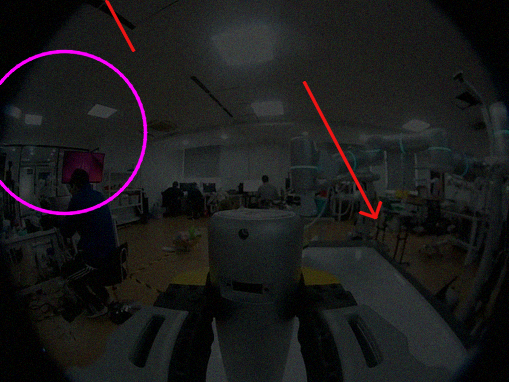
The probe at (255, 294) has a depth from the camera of 0.07 m.
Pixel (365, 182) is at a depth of 1.85 m.
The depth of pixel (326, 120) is 3.56 m.
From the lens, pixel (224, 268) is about 0.07 m away.
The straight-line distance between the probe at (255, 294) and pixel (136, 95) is 3.28 m.
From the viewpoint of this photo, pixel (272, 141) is 5.08 m away.
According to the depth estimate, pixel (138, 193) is 3.96 m from the camera.
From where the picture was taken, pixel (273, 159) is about 5.12 m away.
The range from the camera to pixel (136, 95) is 1.90 m.
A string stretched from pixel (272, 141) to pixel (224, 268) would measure 5.32 m.
